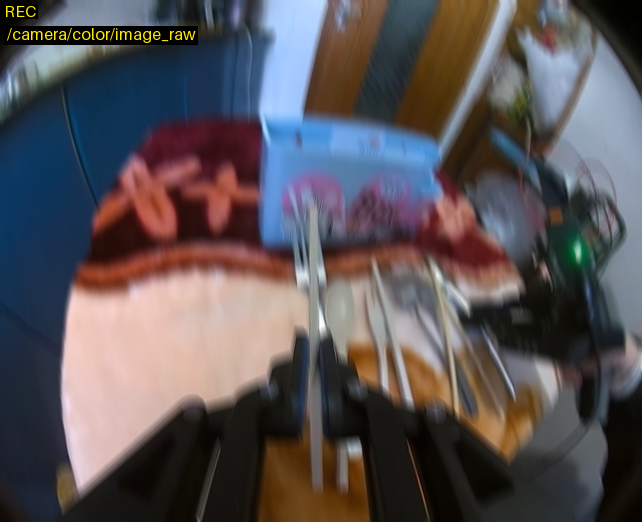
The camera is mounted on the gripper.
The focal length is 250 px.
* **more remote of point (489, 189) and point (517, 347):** Point (489, 189)
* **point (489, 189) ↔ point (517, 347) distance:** 552 mm
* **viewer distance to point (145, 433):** 117 mm
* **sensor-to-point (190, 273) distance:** 195 mm
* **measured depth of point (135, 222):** 213 mm
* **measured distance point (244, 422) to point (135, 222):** 253 mm
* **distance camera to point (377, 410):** 66 mm
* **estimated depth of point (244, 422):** 60 mm
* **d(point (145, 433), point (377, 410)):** 163 mm
